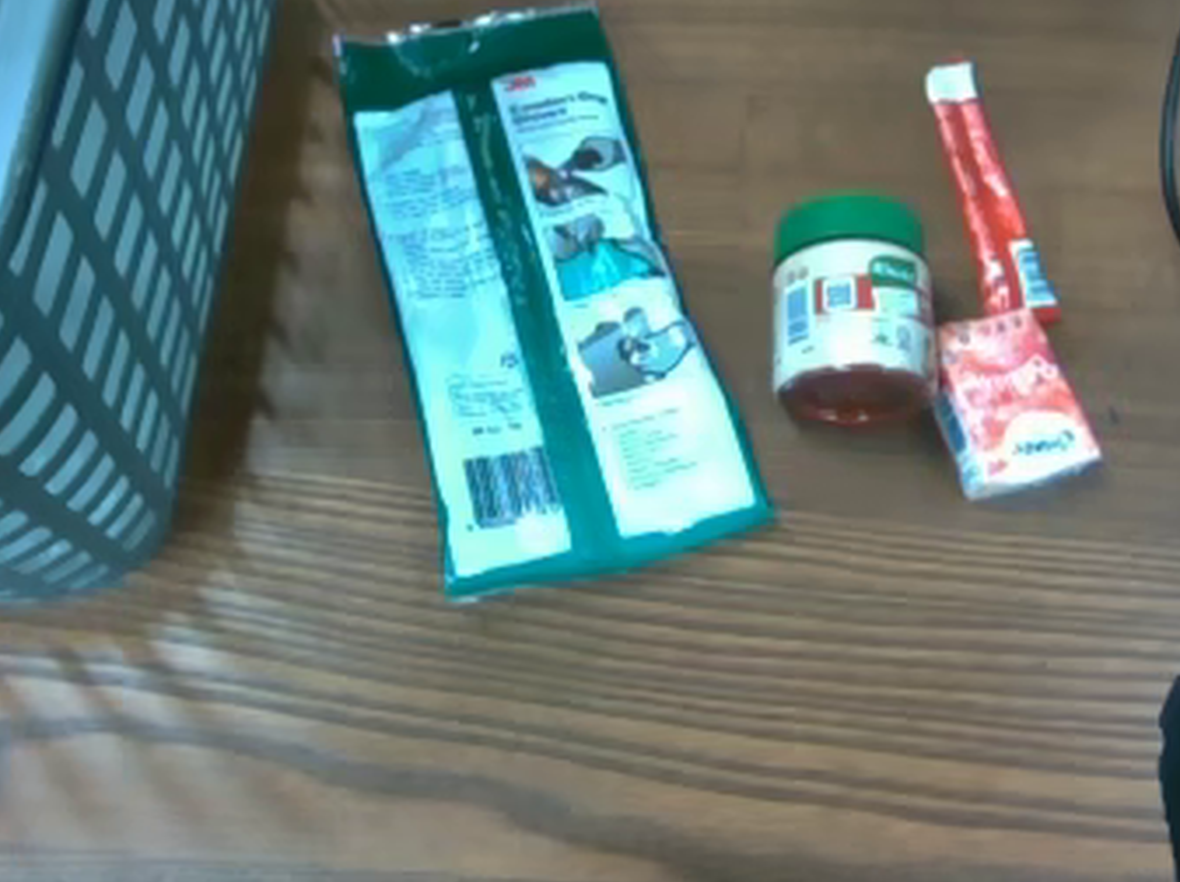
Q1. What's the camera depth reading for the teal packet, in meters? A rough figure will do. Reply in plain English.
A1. Along the camera's viewing axis, the teal packet is 0.49 metres out.

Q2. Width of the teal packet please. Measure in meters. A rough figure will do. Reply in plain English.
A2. Measured across, the teal packet comes to 0.12 metres.

